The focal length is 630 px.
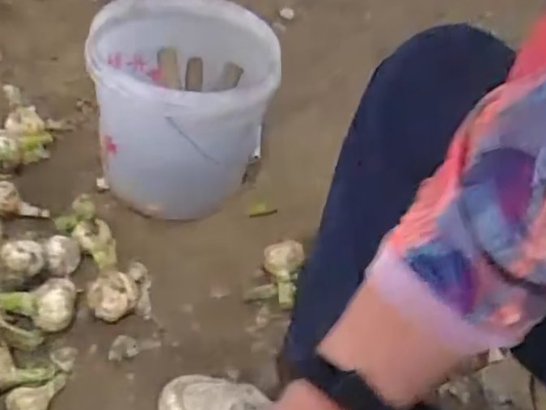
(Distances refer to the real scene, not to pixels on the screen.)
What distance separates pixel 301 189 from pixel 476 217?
578 millimetres

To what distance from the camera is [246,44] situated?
0.853 meters

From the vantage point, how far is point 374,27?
53.68 inches

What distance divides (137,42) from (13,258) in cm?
34.1

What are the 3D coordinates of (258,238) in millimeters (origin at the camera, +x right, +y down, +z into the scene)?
(-21, 46, 874)

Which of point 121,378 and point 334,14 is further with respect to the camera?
point 334,14

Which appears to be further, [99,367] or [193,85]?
[193,85]

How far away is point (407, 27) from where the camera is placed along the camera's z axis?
1.470 meters

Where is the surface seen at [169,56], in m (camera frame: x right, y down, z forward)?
(-0.147, -0.212, 0.879)

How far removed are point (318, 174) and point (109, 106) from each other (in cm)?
34.7

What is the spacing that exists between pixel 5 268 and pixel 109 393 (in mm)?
191

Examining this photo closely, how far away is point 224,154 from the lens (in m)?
0.785

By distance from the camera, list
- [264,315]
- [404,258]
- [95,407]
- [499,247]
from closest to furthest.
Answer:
1. [499,247]
2. [404,258]
3. [95,407]
4. [264,315]

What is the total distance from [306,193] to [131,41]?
1.097 feet

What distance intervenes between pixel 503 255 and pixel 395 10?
44.74 inches

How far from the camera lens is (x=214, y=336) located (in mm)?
753

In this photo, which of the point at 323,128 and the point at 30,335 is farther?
the point at 323,128

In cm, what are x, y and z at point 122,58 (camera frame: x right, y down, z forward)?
(-21.2, -20.6, 86.7)

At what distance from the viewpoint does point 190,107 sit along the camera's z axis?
2.339 ft

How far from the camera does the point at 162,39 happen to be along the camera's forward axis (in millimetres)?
865

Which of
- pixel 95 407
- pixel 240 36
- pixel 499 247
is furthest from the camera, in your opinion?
pixel 240 36

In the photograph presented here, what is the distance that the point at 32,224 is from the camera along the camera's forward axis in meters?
0.833

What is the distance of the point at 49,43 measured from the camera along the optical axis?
3.540ft
